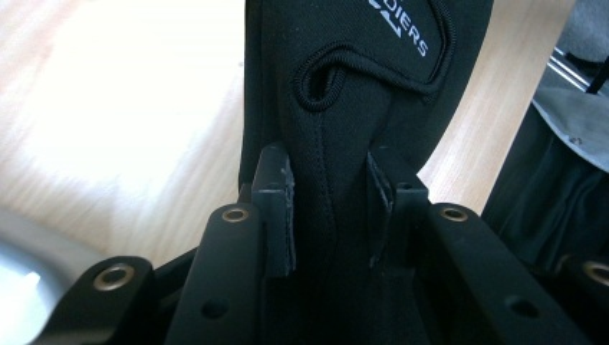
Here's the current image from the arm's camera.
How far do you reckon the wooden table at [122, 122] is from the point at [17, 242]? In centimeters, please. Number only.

10.1

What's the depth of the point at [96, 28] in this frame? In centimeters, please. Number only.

23.2

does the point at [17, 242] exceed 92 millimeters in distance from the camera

Yes.

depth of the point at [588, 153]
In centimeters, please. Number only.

29.3

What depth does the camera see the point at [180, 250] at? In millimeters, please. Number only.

219

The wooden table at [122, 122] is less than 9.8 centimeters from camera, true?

No.

